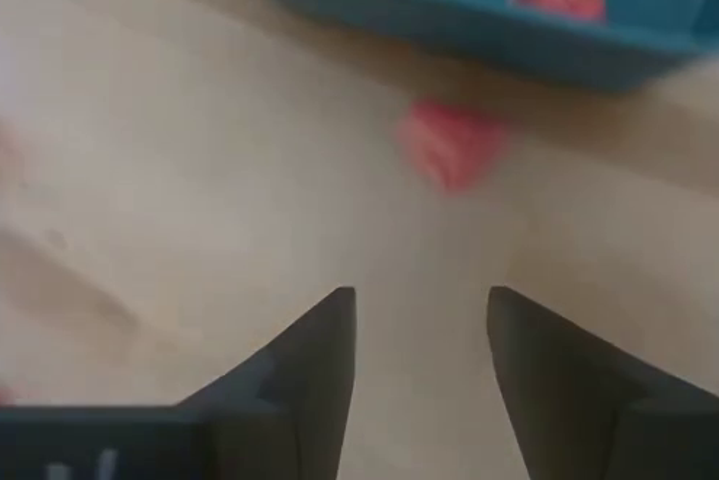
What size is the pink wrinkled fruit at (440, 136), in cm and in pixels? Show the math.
Actual size ~ 3.1 cm
Endpoints: (407, 115), (488, 166)
Apparent size = sqrt((488 - 407)**2 + (166 - 115)**2) = 96 px
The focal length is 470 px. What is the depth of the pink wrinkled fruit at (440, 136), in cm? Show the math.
Distance = focal length * actual size / apparent size = 470 * 3.1 / 96 = 15.2 cm
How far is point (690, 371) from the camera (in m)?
0.134
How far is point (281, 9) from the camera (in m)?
0.162
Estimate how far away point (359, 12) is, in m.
0.127
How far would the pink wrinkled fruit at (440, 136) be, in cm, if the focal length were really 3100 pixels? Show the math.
Distance = focal length * actual size / apparent size = 3100 * 3.1 / 96 = 100.1 cm
